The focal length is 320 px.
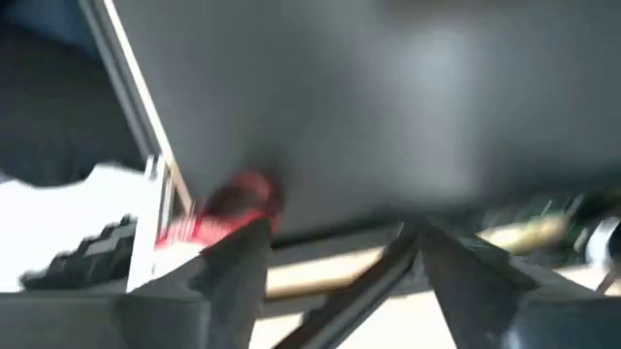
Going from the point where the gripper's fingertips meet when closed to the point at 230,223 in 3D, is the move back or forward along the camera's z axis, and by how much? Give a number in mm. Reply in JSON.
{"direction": "forward", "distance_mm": 90}

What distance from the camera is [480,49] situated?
9.46 inches

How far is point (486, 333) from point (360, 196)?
0.213m

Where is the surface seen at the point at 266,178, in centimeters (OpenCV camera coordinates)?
(-4.3, 0.1, 28.7)

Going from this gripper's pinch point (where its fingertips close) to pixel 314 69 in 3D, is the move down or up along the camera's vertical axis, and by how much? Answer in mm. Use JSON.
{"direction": "up", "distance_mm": 107}

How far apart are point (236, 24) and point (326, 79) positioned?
8.5 centimetres

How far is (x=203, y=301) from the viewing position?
0.189 feet

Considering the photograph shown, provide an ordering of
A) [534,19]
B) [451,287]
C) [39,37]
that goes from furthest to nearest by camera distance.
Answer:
[39,37] → [534,19] → [451,287]

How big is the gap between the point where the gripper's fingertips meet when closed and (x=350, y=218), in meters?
0.183

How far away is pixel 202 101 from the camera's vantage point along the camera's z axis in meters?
0.272

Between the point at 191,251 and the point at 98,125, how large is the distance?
465 millimetres

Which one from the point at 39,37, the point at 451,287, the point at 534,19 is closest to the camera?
the point at 451,287

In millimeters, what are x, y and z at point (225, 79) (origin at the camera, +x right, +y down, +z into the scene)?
(-75, -83, 264)

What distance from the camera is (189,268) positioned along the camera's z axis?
68mm

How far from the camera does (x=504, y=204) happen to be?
273 millimetres

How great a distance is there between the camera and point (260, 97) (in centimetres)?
26.6

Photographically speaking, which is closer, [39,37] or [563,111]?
[563,111]

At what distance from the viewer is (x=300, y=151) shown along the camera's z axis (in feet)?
0.908

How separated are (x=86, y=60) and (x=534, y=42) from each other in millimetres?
630

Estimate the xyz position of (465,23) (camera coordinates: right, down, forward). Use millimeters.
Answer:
(114, -117, 236)

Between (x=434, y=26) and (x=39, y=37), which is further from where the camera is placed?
(x=39, y=37)

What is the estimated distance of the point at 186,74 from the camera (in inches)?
10.47

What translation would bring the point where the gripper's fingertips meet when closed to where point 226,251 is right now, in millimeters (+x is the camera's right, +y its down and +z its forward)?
(-32, -1, -33)

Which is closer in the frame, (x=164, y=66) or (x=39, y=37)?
(x=164, y=66)

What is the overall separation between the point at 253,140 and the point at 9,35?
19.58 inches

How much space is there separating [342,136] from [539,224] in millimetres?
180

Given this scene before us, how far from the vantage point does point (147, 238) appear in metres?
0.252
